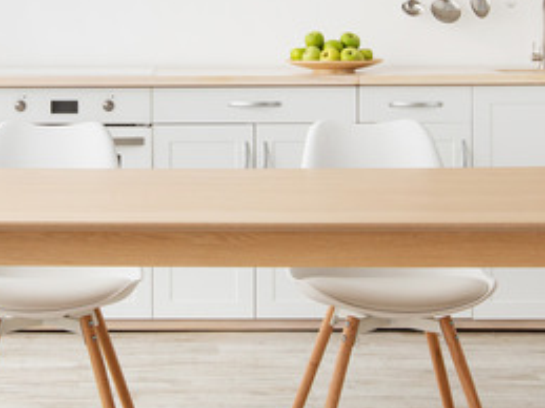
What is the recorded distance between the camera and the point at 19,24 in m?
5.13

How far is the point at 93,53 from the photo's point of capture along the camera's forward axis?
16.9 ft

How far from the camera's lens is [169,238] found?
2.35 m

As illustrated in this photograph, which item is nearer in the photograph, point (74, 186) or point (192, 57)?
point (74, 186)

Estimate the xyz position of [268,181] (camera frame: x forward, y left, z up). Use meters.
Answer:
(2.80, 0.01, 0.05)

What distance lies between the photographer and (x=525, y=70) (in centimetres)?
496

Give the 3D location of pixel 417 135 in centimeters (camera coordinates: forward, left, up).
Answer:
(344, -37, 18)

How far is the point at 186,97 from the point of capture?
15.0 feet

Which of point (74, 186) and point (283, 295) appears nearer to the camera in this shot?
point (74, 186)

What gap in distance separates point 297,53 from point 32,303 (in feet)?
6.67

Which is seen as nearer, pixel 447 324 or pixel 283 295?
pixel 447 324

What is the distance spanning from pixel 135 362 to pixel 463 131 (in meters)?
1.39

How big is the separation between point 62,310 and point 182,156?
5.58 ft

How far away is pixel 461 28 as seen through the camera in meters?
5.17

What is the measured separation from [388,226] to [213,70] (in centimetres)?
289

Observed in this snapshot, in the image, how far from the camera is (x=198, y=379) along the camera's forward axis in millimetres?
3986

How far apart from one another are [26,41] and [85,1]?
28 cm

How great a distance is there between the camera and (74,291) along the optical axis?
3054 mm

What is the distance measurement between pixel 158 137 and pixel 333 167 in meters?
1.32

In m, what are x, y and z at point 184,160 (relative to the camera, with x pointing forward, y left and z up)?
(4.61, 0.31, 0.15)

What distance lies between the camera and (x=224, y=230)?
7.46 ft
